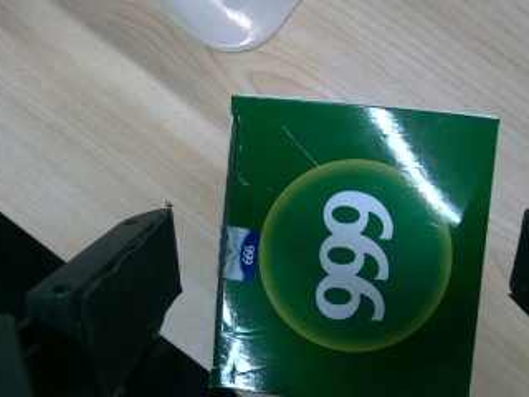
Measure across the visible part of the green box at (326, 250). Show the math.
Physical size ≈ 7.2 cm
Opposite edges: (224, 242), (482, 263)
Size in the image = sqrt((482 - 224)^2 + (263 - 242)^2) = 259 px
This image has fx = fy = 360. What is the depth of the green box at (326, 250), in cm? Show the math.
Depth = focal length * physical size / size in the image = 360 * 7.2 / 259 = 10.0 cm
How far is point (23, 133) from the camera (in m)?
0.18
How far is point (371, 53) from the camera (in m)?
0.17
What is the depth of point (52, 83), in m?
0.18
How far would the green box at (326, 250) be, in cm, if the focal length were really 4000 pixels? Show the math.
Depth = focal length * physical size / size in the image = 4000 * 7.2 / 259 = 111.2 cm
